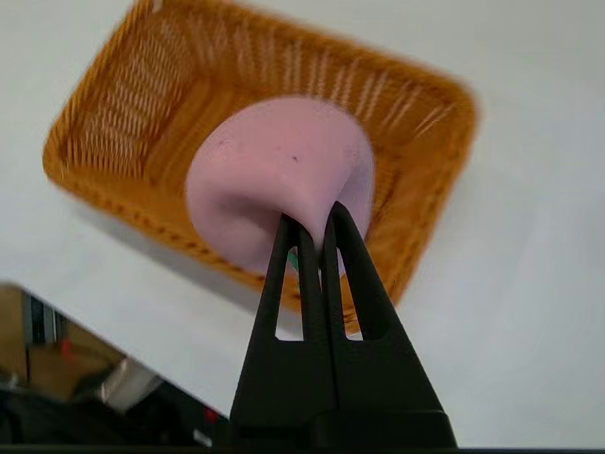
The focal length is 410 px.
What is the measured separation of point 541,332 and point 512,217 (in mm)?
89

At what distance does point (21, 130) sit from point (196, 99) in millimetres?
187

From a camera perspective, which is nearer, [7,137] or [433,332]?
[433,332]

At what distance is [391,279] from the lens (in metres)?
0.26

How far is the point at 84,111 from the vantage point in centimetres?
29.9

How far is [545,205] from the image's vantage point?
1.103 ft

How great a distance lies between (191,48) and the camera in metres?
0.37

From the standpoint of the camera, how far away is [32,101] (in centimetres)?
40.8

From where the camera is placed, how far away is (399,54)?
1.274 feet

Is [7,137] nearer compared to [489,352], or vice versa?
[489,352]

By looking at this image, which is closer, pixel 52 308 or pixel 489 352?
pixel 489 352

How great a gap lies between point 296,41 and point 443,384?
28.0cm

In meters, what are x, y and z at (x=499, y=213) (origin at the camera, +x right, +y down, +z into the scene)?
(0.157, -0.011, 0.337)

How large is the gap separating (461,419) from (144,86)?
0.36 metres

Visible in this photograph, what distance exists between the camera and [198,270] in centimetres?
33.9

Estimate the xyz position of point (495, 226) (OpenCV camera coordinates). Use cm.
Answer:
(15.2, -0.1, 33.4)

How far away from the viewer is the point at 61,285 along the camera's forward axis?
1.127ft
